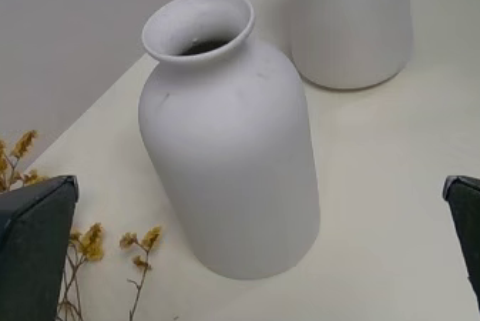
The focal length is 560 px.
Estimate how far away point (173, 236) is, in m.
0.328
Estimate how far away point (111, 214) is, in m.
0.350
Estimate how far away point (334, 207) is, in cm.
31.7
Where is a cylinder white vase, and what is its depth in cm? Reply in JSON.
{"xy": [222, 106], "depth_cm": 21.6}
